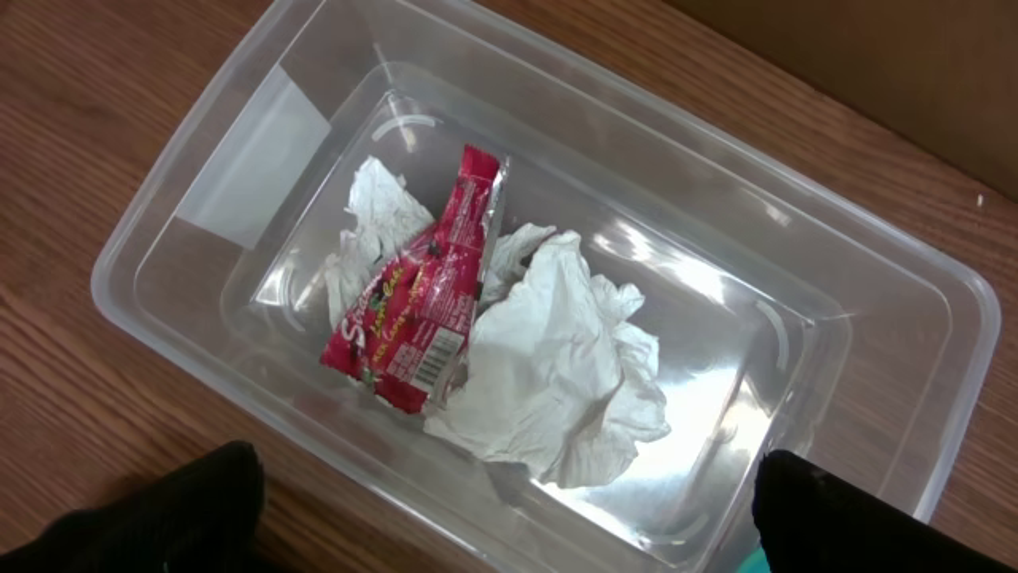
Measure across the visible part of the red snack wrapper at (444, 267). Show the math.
Physical span: about 12.6 cm
Endpoints: (373, 387), (502, 172)
Span in pixels = sqrt((502 - 373)^2 + (387 - 172)^2) = 251 px
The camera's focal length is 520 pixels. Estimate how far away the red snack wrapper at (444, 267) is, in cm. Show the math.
Depth = focal length * physical span / span in pixels = 520 * 12.6 / 251 = 26.1 cm
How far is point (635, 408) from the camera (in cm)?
26.6
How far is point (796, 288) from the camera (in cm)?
28.6
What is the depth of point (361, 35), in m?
0.264
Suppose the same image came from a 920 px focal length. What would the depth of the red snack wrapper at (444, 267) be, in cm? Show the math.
Depth = focal length * physical span / span in pixels = 920 * 12.6 / 251 = 46.2 cm
